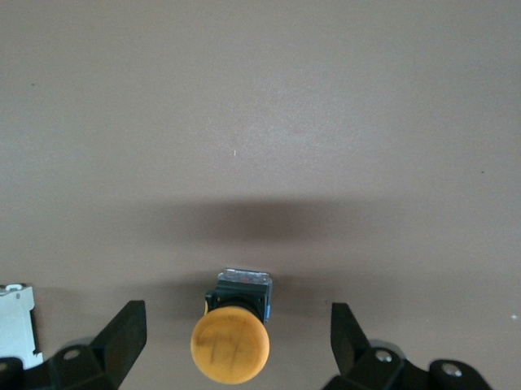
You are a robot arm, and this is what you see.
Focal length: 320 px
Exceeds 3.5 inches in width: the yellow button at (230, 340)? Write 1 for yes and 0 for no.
0
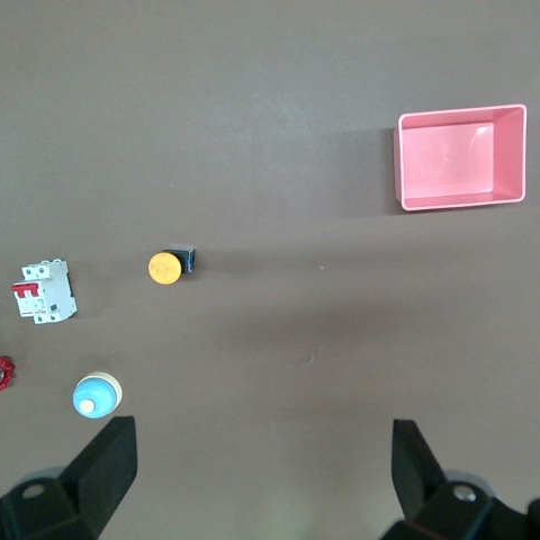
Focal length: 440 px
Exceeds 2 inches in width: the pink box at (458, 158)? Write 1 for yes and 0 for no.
1
